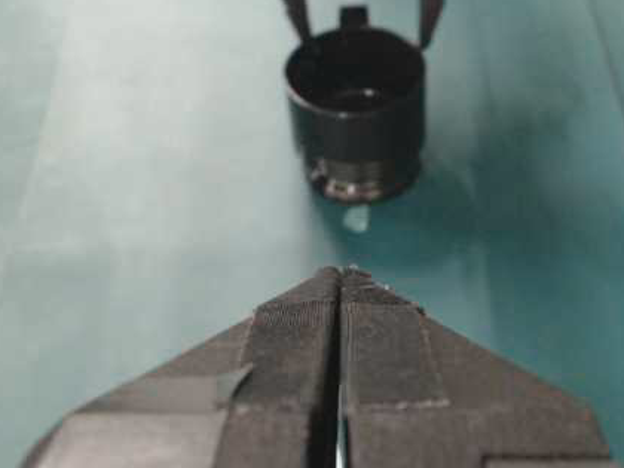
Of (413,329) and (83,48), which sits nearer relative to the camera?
(413,329)

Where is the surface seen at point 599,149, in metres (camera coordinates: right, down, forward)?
(0.156, -0.046, 0.519)

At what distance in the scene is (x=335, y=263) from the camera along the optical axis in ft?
1.58

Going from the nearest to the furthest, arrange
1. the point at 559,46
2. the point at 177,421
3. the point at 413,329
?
the point at 177,421 → the point at 413,329 → the point at 559,46

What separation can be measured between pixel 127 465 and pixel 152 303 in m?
0.40

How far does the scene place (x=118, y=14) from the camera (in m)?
0.64

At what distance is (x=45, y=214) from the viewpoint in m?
0.52

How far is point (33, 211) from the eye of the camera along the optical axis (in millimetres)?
526

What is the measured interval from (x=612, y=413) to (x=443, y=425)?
0.35 metres

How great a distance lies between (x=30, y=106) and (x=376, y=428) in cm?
53.4

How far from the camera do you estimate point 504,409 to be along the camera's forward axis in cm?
9.0

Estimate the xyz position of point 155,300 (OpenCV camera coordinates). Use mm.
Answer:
(-76, 33, 475)

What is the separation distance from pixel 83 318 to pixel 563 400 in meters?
0.41

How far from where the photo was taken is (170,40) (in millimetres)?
619

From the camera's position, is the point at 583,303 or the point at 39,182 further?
the point at 39,182

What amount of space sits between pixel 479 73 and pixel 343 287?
1.488 feet

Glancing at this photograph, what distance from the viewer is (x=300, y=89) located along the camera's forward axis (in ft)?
1.68

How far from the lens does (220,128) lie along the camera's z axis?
0.56 meters

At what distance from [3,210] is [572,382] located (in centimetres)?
31.1

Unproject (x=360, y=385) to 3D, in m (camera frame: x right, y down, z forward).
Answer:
(0.005, 0.016, 0.100)

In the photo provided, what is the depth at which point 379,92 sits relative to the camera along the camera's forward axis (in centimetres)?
53.6

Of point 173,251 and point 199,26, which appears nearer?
point 173,251

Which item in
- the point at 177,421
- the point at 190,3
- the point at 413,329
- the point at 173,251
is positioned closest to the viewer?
the point at 177,421
